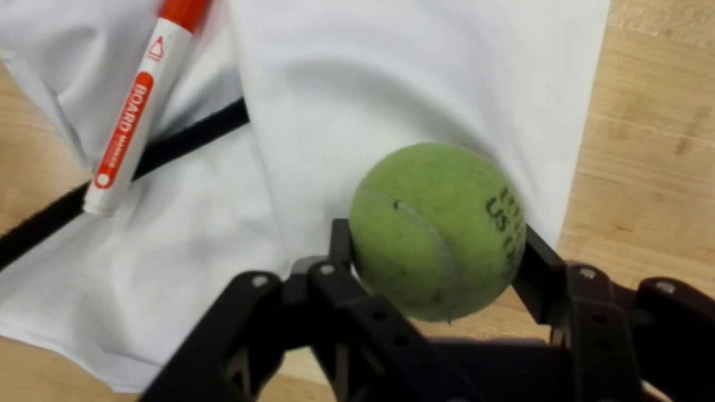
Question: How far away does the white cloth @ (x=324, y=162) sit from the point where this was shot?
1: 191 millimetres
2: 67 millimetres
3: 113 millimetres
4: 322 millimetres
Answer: 1

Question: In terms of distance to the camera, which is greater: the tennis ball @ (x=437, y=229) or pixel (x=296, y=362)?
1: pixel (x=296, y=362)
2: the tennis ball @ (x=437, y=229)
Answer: 1

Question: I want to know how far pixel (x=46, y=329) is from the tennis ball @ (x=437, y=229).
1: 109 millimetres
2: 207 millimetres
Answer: 2

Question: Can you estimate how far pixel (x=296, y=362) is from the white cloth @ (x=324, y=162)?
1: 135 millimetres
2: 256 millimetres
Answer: 1

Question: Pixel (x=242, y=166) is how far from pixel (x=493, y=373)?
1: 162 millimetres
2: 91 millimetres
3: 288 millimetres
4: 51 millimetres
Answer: 1

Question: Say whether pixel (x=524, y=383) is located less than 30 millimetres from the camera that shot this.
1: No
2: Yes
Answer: 1

